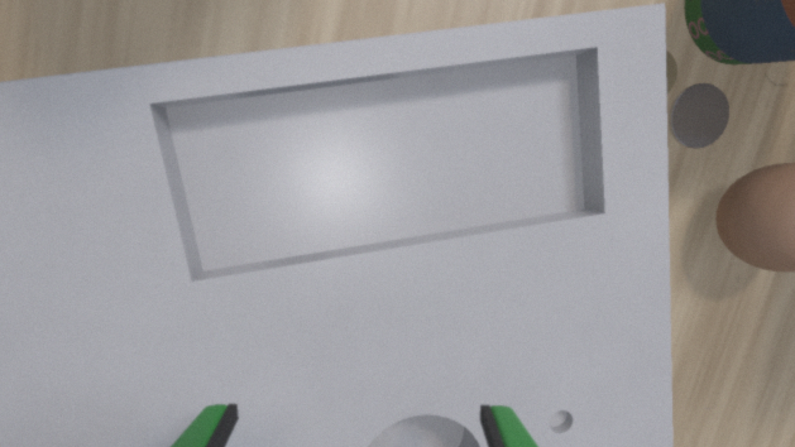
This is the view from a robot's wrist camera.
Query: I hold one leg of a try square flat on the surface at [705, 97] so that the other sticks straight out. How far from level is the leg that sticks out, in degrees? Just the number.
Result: 90
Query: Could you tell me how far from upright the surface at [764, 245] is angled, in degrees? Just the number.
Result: 27
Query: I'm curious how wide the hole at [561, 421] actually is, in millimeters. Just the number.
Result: 8
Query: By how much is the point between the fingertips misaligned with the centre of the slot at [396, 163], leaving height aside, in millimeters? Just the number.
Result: 62
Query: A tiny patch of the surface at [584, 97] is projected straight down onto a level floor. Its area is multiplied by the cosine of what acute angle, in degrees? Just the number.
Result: 89
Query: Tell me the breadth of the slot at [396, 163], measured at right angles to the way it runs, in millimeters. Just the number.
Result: 49
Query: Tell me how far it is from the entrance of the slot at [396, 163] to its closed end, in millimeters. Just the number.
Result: 12
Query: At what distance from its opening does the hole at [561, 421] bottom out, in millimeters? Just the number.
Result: 4
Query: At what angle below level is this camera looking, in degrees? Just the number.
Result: 78
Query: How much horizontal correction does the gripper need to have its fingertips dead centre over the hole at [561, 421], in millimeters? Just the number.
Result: 73
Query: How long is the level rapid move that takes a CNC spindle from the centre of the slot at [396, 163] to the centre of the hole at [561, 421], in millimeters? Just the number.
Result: 102
